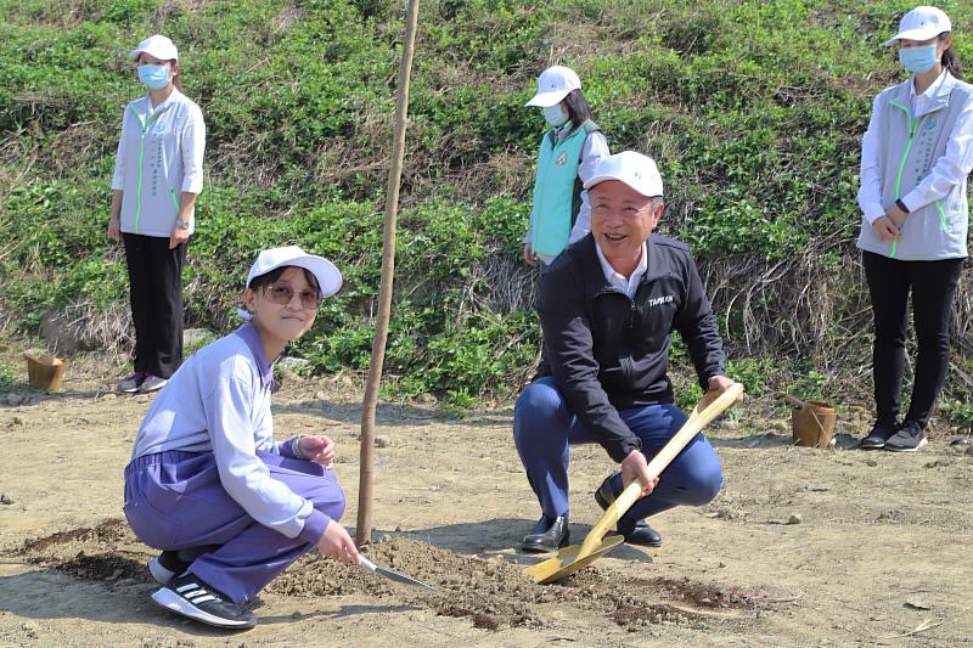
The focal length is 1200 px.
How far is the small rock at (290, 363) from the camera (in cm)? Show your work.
Edges: (277, 363), (308, 364)
Actual size ≈ 21.2 cm
Size in pixels = √((308 - 277)² + (364 - 363)²) = 31 px
Depth = focal length · actual size / size in pixels = 1200 · 21.2 / 31 = 820.6 cm
